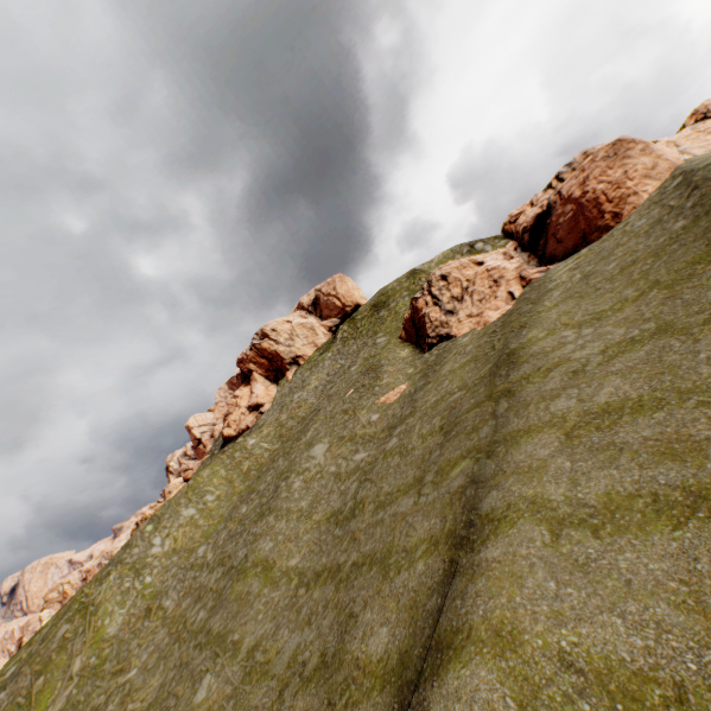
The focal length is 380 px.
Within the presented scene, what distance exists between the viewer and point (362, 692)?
8693 millimetres

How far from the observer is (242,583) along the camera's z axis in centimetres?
1918

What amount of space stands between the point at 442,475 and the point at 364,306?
51748mm

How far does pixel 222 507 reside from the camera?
107ft

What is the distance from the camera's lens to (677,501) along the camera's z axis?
6786 millimetres

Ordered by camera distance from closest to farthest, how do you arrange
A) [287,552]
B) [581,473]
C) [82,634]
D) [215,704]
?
[581,473] < [215,704] < [287,552] < [82,634]

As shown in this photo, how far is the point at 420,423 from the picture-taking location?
790 inches

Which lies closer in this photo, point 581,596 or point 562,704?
point 562,704

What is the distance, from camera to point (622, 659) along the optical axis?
5315mm

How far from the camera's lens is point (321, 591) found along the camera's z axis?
1434 centimetres

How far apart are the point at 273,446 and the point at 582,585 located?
3505 cm

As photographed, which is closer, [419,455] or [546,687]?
[546,687]

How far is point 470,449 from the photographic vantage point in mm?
13375

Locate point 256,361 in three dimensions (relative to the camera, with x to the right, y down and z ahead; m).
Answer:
(-17.54, 1.10, 67.65)

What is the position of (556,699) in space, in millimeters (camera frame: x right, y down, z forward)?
(2803, 4814, 5279)

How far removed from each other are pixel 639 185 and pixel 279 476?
30.2 metres

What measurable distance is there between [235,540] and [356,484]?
10.7 m

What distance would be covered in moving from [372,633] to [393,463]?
355 inches

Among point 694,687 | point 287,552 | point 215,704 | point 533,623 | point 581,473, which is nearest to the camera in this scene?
point 694,687

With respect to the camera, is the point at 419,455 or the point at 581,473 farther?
the point at 419,455

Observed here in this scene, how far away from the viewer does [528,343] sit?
657 inches

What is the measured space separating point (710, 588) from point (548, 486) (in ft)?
11.4

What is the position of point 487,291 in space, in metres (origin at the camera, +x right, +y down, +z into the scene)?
(10.39, -5.04, 29.98)
